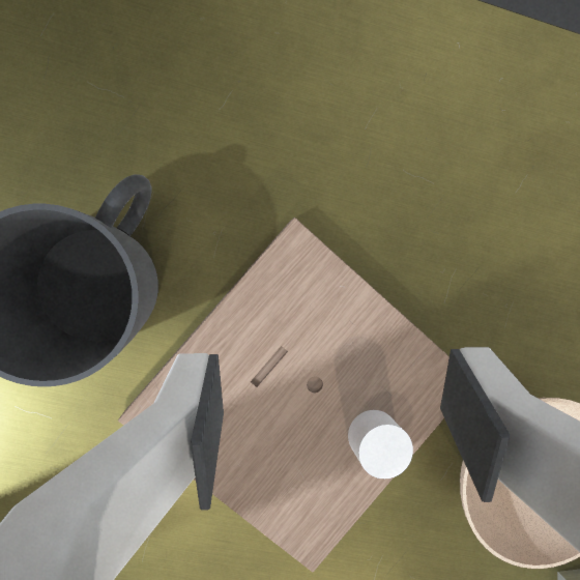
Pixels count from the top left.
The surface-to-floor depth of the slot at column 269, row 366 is 0.2 inches.
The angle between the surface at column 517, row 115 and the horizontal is 0 deg.
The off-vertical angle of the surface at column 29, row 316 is 4 deg.
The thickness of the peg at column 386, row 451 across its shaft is 1.4 inches.
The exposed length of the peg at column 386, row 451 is 1.2 inches.
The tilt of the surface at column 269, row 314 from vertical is 90 deg.
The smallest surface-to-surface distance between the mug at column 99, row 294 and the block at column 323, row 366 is 1.1 inches.
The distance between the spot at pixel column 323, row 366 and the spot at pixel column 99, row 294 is 6.5 inches.
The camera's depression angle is 82 deg.
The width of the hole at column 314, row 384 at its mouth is 0.5 inches.
